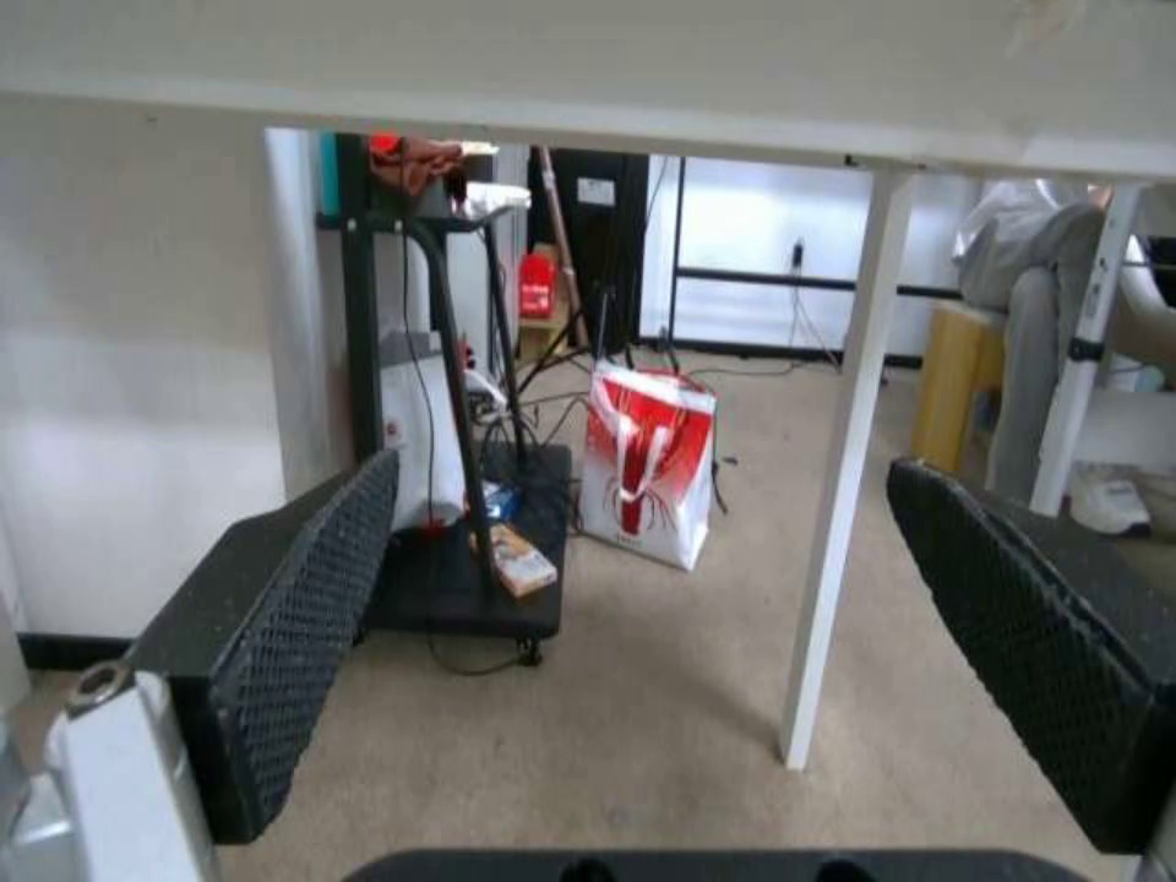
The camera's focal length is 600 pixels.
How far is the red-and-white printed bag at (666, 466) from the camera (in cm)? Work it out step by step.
Real span ≈ 30.6 cm
Endpoints: (581, 459), (713, 471)
Apparent span = sqrt((713 - 581)^2 + (471 - 459)^2) = 133 px
Distance from the camera = focal length * real span / apparent span = 600 * 30.6 / 133 = 138.0 cm
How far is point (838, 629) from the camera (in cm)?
122.9
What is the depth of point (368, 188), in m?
0.923
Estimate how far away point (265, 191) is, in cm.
81.2
